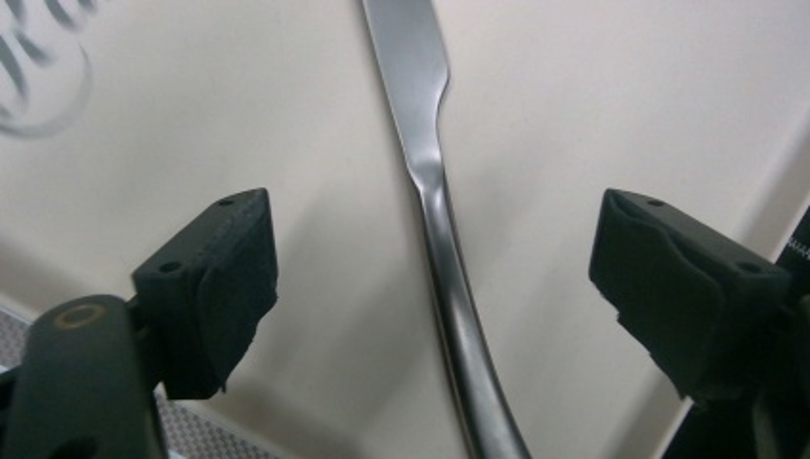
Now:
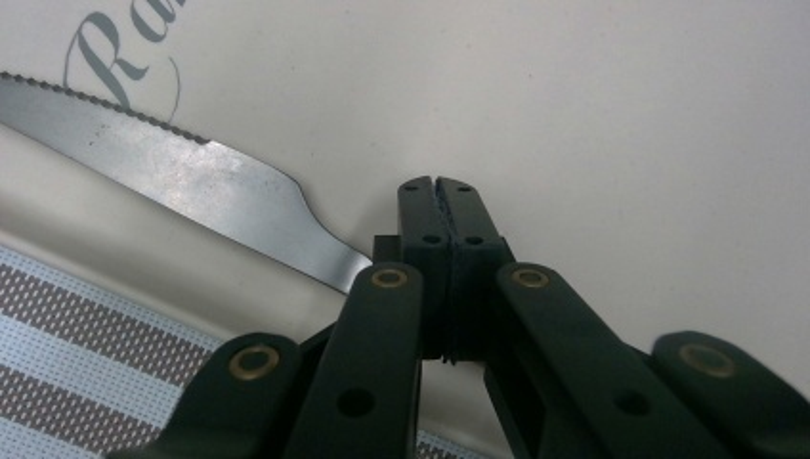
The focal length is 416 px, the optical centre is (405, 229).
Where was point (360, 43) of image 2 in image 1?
[289, 85]
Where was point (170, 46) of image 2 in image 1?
[87, 40]
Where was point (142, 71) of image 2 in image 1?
[48, 59]
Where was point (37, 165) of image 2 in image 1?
out of view
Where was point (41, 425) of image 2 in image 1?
out of view
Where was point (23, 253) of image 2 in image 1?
out of view
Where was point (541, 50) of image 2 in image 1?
[456, 132]
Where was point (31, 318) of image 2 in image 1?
out of view
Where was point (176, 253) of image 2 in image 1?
[55, 254]
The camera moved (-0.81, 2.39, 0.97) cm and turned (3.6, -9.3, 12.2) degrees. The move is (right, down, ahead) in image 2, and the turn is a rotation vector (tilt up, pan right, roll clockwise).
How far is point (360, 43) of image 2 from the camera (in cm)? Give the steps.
In image 1: (289, 85)
Lens distortion: small
Corrected for the turn = (289, 85) rotated by (-3.6, 9.3, -12.2) degrees = (337, 137)
Disparity in y = 137 - 43 = 94 px
Pixels from centre = 137 - 229 = -92 px
Depth = (focal length * move down - pixels from centre * move ahead) / disparity = (416 * 2.39 - (-92) * 0.97) / 94 = (994.24 - (-89.24)) / 94 = 1083.48 / 94 = 11.5 cm
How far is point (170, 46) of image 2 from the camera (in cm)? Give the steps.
In image 1: (87, 40)
Lens distortion: small
Corrected for the turn = (87, 40) rotated by (-3.6, 9.3, -12.2) degrees = (163, 144)
Disparity in y = 144 - 46 = 98 px
Pixels from centre = 144 - 229 = -85 px
Depth = (focal length * move down - pixels from centre * move ahead) / disparity = (416 * 2.39 - (-85) * 0.97) / 98 = (994.24 - (-82.45)) / 98 = 1076.69 / 98 = 11.0 cm
